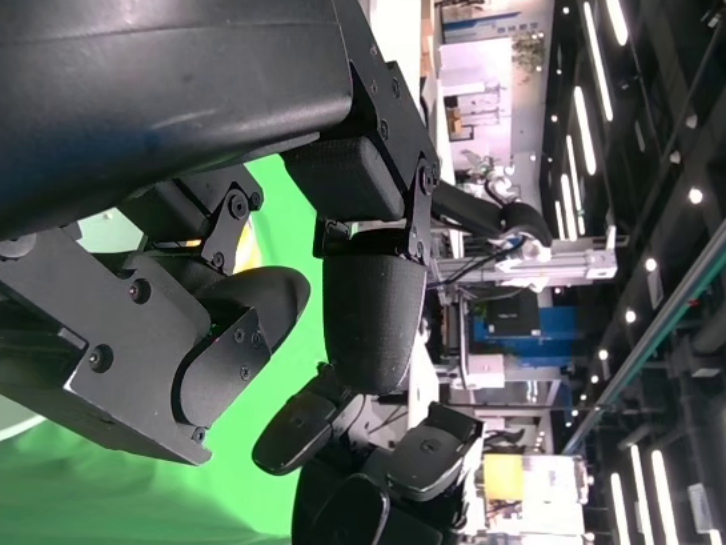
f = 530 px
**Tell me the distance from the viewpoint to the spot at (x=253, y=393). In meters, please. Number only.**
0.53

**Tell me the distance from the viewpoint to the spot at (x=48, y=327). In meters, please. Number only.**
0.07

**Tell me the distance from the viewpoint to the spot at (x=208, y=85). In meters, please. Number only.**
0.06

